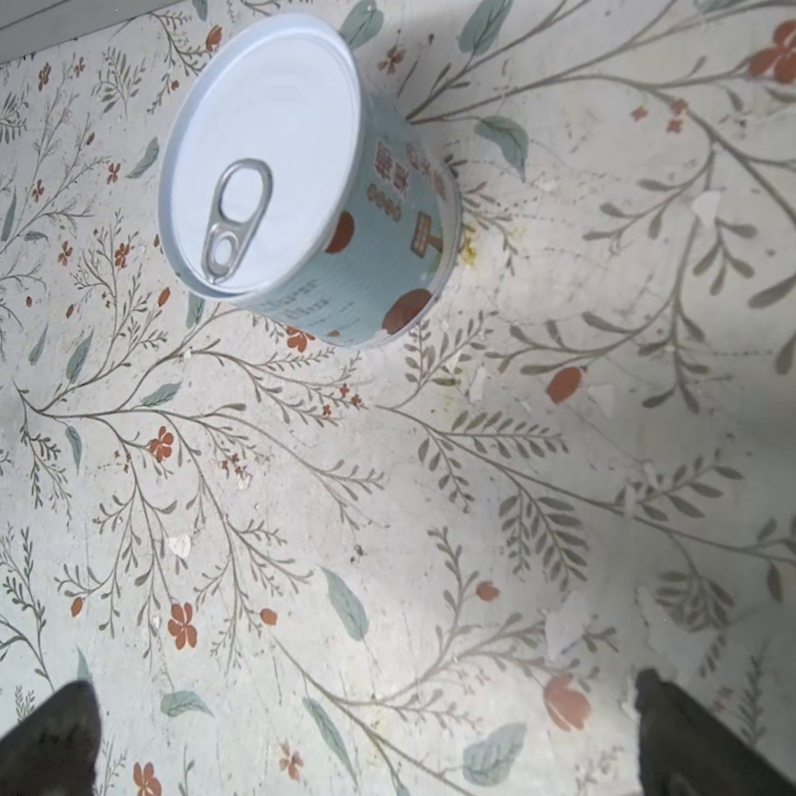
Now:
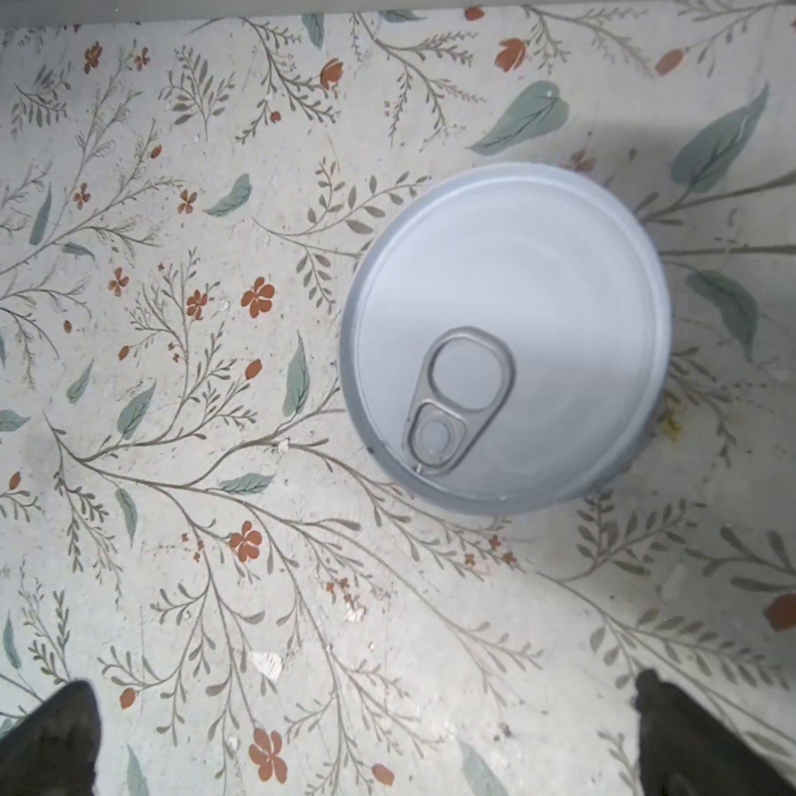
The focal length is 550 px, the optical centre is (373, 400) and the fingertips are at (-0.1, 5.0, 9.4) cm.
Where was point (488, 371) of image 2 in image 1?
[254, 187]
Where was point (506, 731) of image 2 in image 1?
[359, 551]
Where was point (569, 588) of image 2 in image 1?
[401, 412]
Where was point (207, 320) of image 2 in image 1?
[130, 266]
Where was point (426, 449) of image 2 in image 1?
[218, 263]
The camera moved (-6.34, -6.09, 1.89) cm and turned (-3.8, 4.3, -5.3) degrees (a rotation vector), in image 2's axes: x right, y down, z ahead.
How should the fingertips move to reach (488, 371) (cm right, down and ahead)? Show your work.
In image 1: (254, 187)
Lens distortion: small
Without the rotation = (254, 187) rotated by (3.8, -4.3, 5.3) degrees = (229, 127)
Parallax in x = 229 − 488 = -259 px
Pixels from centre = 229 − 373 = -144 px
Depth = (focal length × move right − pixels from centre × move ahead) / parallax = (550 × (-6.34) − (-144) × 1.89) / (-259) = (-3487 − (-272.16)) / (-259) = -3214.84 / (-259) = 12.4 cm
Right of the camera = (x − centre x) × depth / focal length = (488 − 373) × 12.4 / 550 = 2.6 cm
Down from the camera = (y − centre y) × depth / focal length = (371 − 400) × 12.4 / 550 = -0.7 cm
From the fingertips = (right, down, depth) − fingertips = (2.6, -0.7, 12.4) − (-0.1, 5.0, 9.4) = (2.7, -5.7, 3.0) cm
Between the fingers? no
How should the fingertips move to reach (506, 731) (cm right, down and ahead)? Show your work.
In image 1: (359, 551)
Lens distortion: small
Without the rotation = (359, 551) rotated by (3.8, -4.3, 5.3) degrees = (306, 509)
Parallax in y = 509 − 731 = -222 px
Pixels from centre = 509 − 400 = 109 px
Depth = (focal length × move down − pixels from centre × move ahead) / parallax = (550 × (-6.09) − 109 × 1.89) / (-222) = (-3349.5 − 206.01) / (-222) = -3555.51 / (-222) = 16.0 cm
Right of the camera ≈ 3.9 cm
Down from the camera ≈ 9.1 cm
From the fingertips = (right, down, depth) − fingertips = (3.9, 9.1, 16.0) − (-0.1, 5.0, 9.4) = (4.0, 4.1, 6.6) cm
Between the fingers? no
